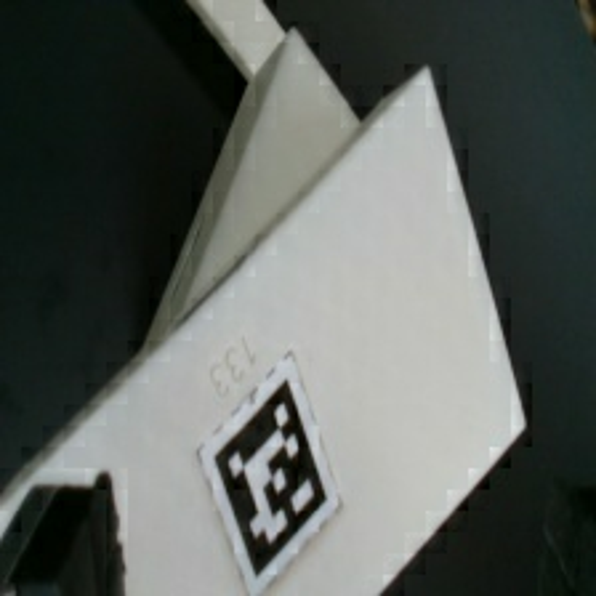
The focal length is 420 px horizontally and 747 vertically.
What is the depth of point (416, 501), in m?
0.104
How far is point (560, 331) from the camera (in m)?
0.320
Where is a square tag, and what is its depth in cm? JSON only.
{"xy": [267, 472], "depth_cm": 9.8}
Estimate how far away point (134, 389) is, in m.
0.091
